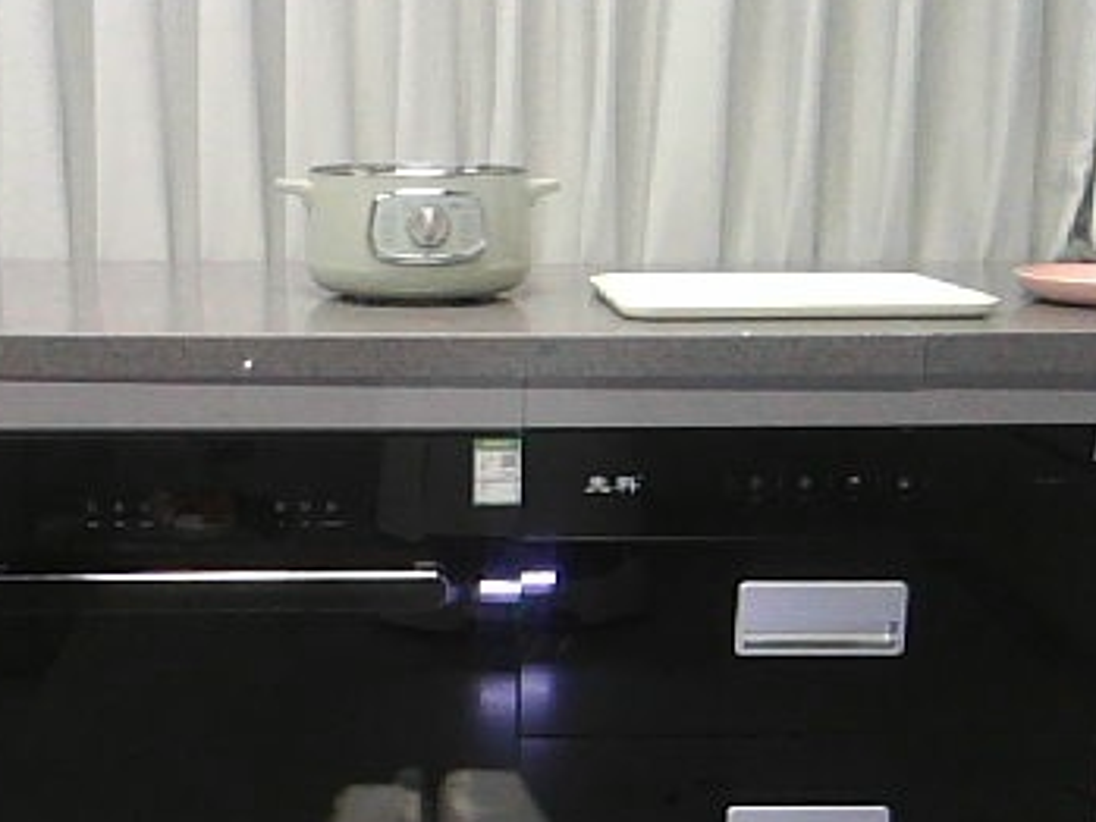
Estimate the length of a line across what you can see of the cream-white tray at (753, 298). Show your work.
Actual span: about 39.0 cm
Edges: (595, 298), (993, 298)
Span in pixels = 993 - 595 = 398 px
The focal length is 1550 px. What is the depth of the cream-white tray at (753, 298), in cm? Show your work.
Distance = focal length * actual span / span in pixels = 1550 * 39.0 / 398 = 151.9 cm
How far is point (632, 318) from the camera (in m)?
1.498
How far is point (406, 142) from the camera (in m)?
1.967
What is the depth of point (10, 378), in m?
1.407
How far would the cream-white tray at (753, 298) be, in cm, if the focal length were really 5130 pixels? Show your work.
Distance = focal length * actual span / span in pixels = 5130 * 39.0 / 398 = 502.7 cm
